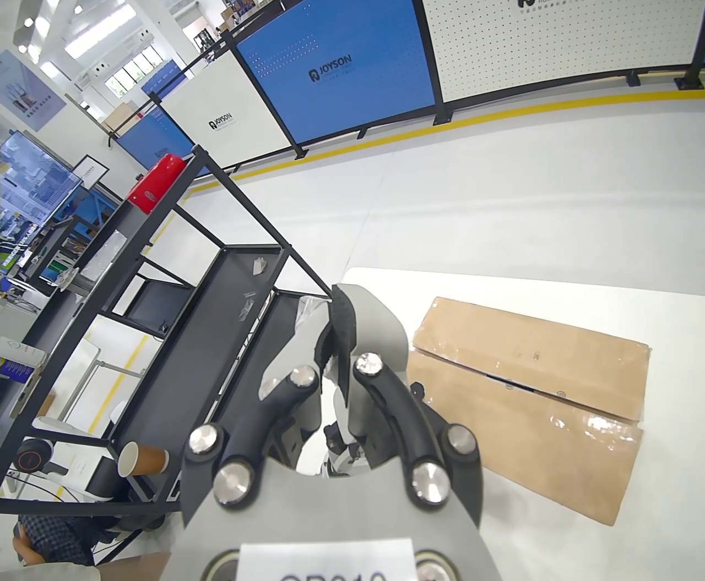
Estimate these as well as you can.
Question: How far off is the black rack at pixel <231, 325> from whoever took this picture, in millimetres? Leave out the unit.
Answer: 797

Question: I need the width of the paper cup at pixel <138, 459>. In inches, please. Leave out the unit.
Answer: 2.9

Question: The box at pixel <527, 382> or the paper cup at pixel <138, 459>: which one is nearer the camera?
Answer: box

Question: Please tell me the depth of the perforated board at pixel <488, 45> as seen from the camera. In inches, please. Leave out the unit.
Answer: 61.5

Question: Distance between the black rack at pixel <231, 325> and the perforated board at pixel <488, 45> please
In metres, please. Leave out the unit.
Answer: 2.249

